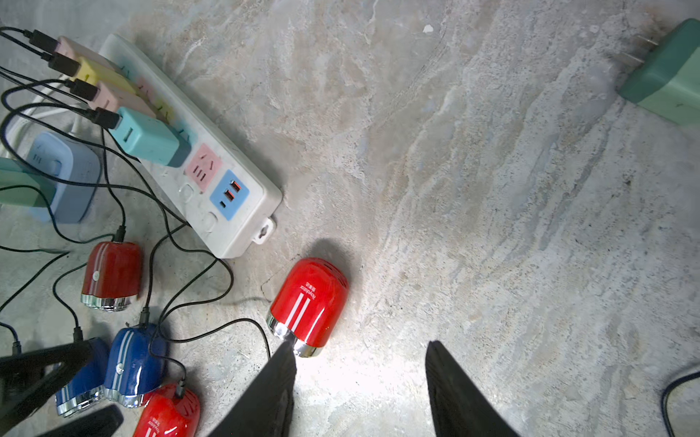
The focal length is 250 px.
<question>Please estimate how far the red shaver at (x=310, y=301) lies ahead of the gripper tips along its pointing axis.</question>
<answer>Approx. 0.083 m.</answer>
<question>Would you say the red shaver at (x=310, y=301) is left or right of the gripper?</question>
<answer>My answer: left.</answer>
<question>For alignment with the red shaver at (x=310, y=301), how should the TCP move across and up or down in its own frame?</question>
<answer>It's 0.038 m to the left and 0.056 m down.</answer>
